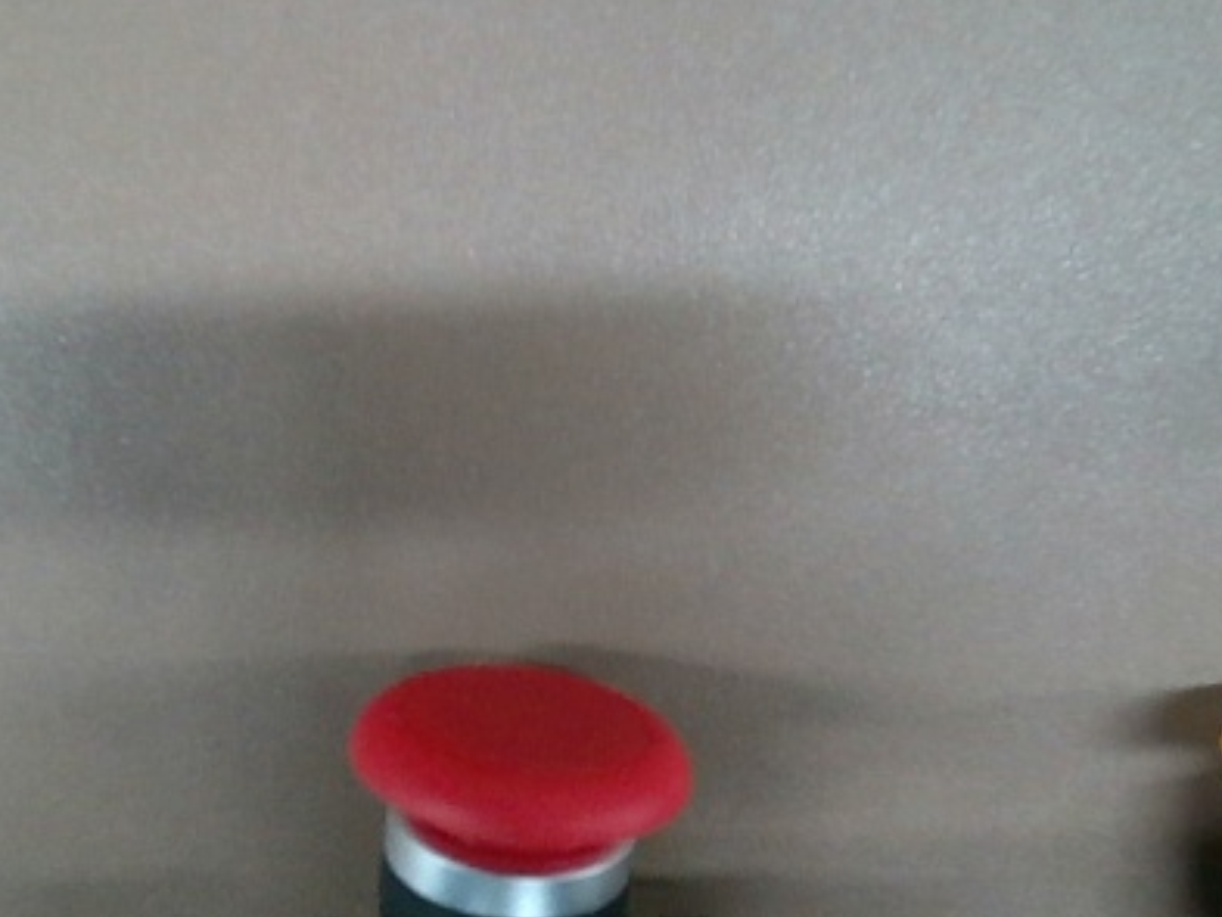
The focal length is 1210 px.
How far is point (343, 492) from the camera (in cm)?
15.4
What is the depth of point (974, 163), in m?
0.14
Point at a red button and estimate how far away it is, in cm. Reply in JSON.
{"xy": [517, 766], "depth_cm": 12.6}
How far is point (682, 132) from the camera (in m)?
0.14
